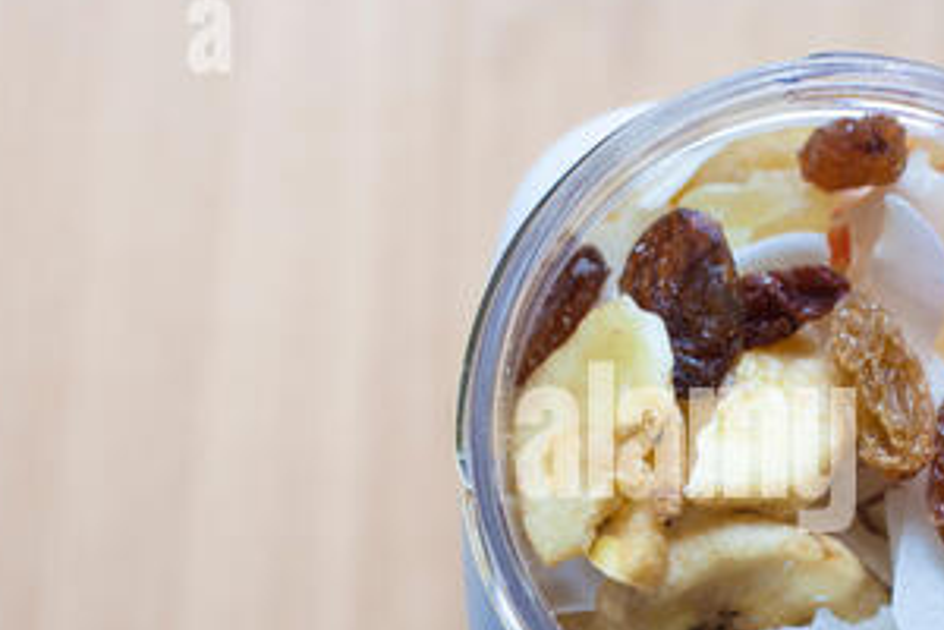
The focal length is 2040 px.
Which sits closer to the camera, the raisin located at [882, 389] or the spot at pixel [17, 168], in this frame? the raisin located at [882, 389]
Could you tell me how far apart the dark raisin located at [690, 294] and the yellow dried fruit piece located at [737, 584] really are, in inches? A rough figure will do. roughly 1 in
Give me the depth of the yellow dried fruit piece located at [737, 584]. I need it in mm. roughly 207 mm
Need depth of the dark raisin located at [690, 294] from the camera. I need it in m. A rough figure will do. roughly 0.21 m
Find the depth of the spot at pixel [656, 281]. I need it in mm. roughly 209 mm
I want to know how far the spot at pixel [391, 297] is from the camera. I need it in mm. roughly 268 mm
